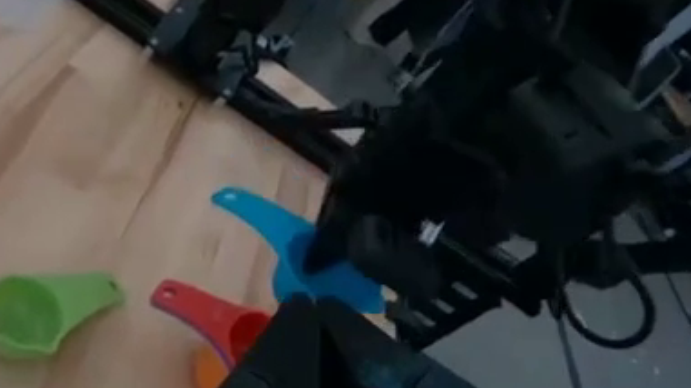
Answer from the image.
Between the spot at pixel (512, 276) and the spot at pixel (194, 9), the one more in the foreground is the spot at pixel (194, 9).
Between the spot at pixel (447, 245) and the spot at pixel (476, 69), the object deeper in the scene is the spot at pixel (447, 245).
The camera depth at the spot at pixel (421, 385) is 2.8 in.
In this image, the depth of the spot at pixel (599, 51) is roughly 12.6 in.
Along the camera's viewing axis, the spot at pixel (564, 49) is 11.8 in out.
